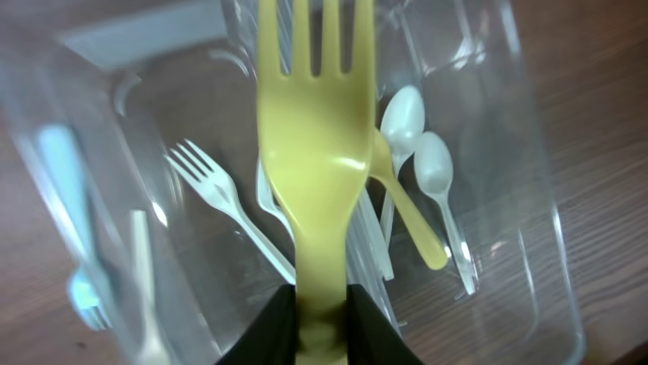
Looking down from my wrist, is the yellow spoon seen at 423,237 off to my left? Yes or no?
No
If I wanted my jaws lined up with the white spoon seen at 432,160, how far would I slide sideways?
0.095m to the right, approximately.
How distant is the white fork seen at 213,183 from the gripper fingertips?
The white fork seen at 213,183 is 0.193m away.
How much reach is still needed along the approach axis to get level with the white spoon seen at 432,160?
Something like 0.196m.
What's the camera depth reading for the yellow spoon seen at 423,237?
Close to 0.294m.
